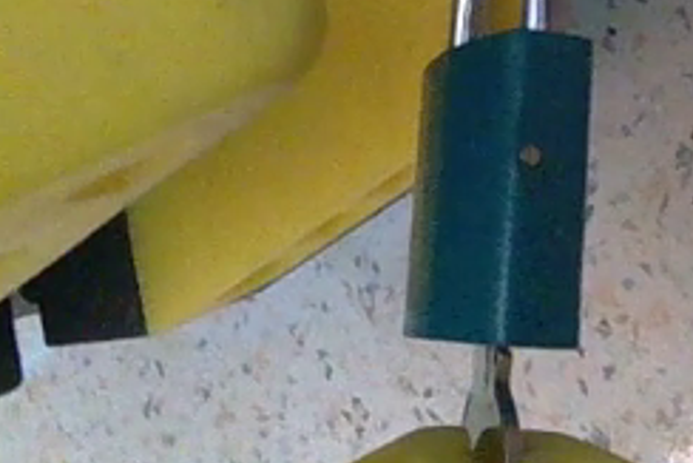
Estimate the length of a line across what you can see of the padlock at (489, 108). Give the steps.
Physical size ≈ 1.3 cm
Opposite edges: (423, 104), (585, 116)
Size in the image = √((585 - 423)² + (116 - 104)²) = 162 px
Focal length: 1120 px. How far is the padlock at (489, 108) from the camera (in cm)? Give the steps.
Depth = focal length · physical size / size in the image = 1120 · 1.3 / 162 = 9.0 cm
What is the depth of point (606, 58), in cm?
16.0
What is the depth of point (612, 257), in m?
0.156
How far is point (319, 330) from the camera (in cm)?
20.3
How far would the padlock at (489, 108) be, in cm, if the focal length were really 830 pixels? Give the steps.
Depth = focal length · physical size / size in the image = 830 · 1.3 / 162 = 6.7 cm
